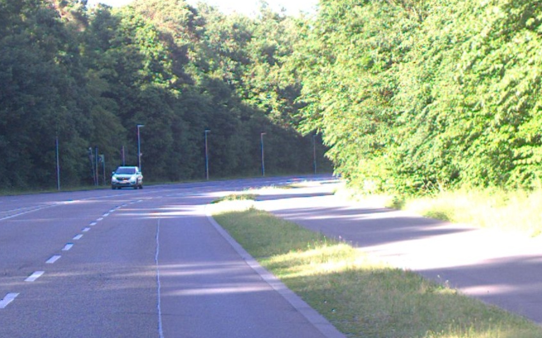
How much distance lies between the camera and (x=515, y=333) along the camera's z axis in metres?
19.0

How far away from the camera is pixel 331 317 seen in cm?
2248

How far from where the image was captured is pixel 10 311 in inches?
896

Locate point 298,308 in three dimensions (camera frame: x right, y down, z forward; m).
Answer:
(0.30, 1.53, 24.03)

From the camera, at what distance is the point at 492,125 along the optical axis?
181 ft

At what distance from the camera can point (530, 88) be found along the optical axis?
4750 centimetres

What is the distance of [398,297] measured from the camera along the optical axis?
24.9 meters

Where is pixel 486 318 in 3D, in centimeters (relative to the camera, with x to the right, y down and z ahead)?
(207, 144, 2119)

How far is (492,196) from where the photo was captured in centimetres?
5971

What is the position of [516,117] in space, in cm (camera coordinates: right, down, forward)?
(532, -112, 4788)

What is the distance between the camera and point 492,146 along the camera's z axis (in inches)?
2164

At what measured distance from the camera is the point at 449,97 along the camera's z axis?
63.4m
